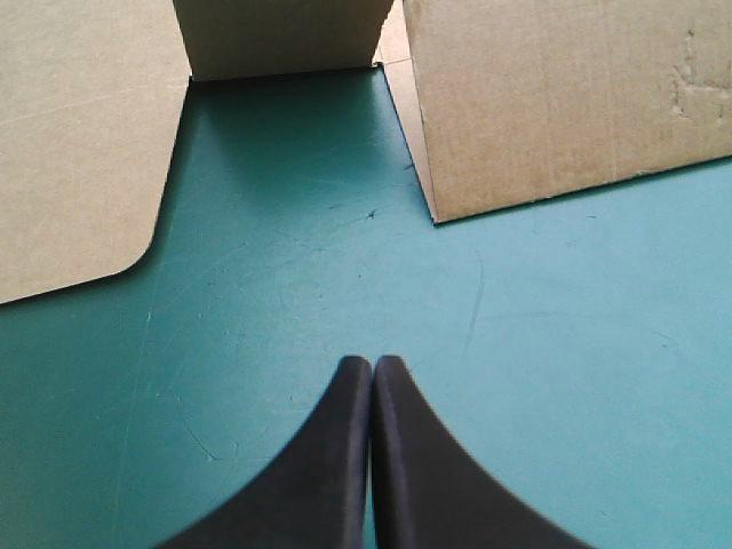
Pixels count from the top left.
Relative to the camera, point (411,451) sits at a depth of 3.2 inches.
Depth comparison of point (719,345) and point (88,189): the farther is point (88,189).
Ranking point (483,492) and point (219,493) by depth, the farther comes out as point (219,493).
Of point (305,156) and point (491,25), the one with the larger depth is point (305,156).
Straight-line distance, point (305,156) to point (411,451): 8.5 inches.
